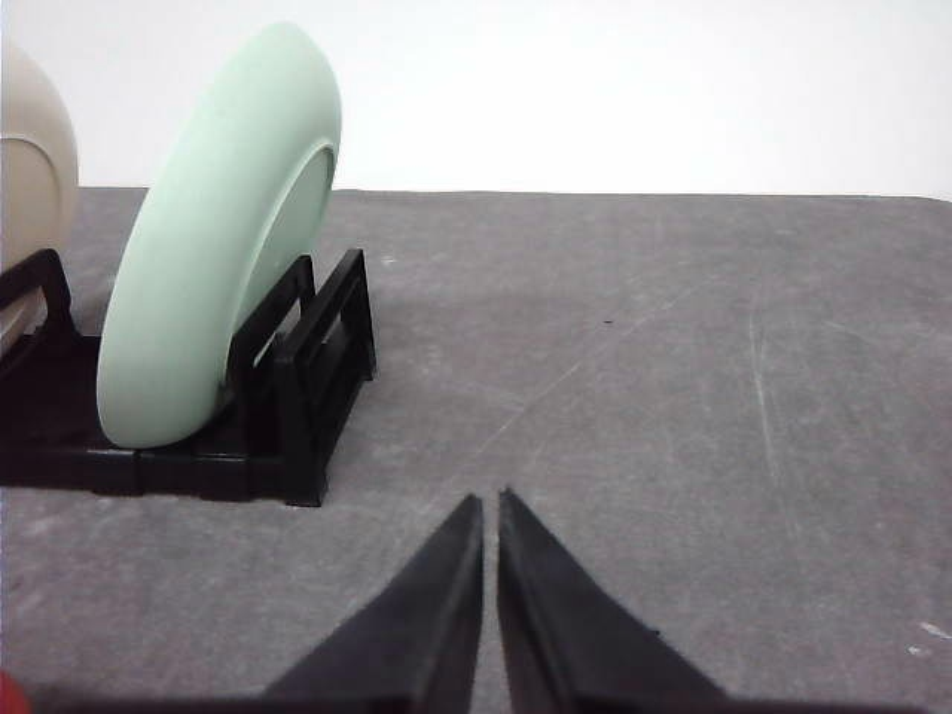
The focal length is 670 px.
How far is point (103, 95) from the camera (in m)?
0.675
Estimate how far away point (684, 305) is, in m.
0.479
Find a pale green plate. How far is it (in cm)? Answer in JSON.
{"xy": [232, 208], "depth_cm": 23.0}
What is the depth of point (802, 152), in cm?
67.2
